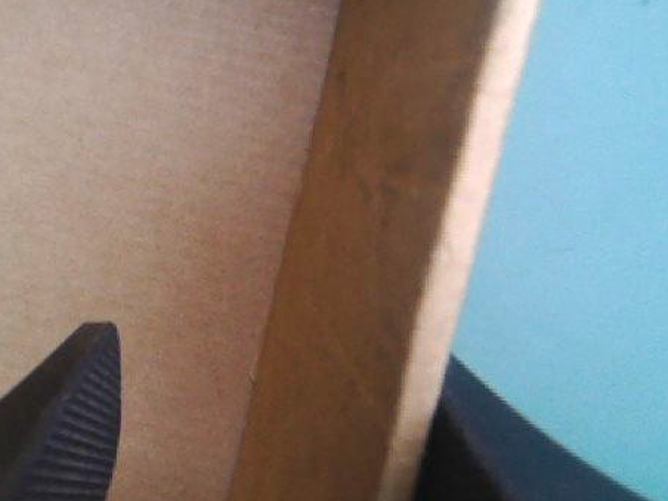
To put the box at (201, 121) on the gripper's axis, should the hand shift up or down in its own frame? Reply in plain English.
It's up in the gripper's frame.
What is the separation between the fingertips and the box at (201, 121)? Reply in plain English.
The gap is 0.082 m.
